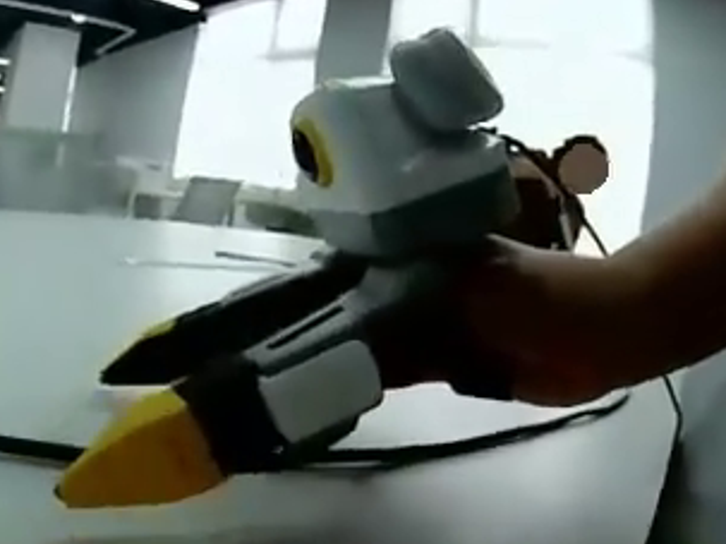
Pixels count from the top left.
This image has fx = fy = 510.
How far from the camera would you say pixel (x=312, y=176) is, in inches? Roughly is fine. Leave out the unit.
7
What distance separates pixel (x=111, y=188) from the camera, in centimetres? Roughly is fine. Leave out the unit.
119
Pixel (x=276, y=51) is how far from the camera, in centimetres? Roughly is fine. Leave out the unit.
396
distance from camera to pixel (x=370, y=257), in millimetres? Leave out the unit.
175
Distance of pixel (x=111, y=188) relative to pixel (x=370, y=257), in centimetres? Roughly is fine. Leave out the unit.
122
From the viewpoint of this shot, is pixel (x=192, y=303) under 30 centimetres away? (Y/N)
N
